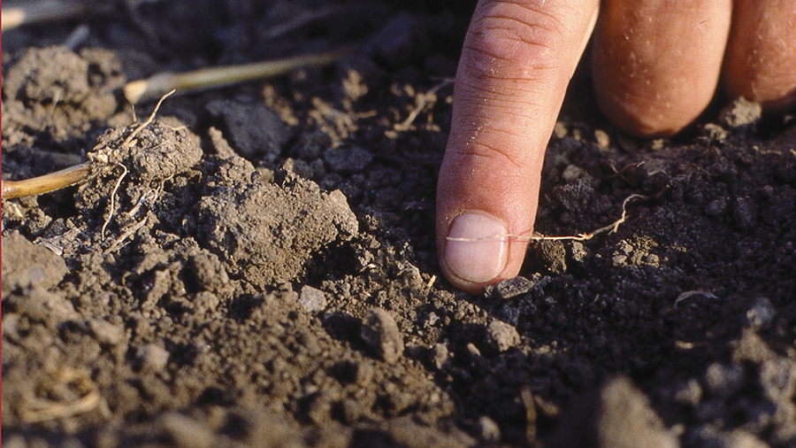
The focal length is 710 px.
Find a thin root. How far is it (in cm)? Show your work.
Pixel: (578, 236)
Edges: (447, 240), (647, 197)
Size in pixels = √((647 − 447)² + (240 − 197)²) = 205 px
Actual size ≈ 3.9 cm
Distance = focal length × actual size / size in pixels = 710 × 3.9 / 205 = 13.5 cm
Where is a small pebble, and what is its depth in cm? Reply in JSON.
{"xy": [383, 335], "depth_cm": 11.2}
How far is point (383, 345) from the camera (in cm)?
11.2
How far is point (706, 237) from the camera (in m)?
0.130
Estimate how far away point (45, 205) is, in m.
0.131
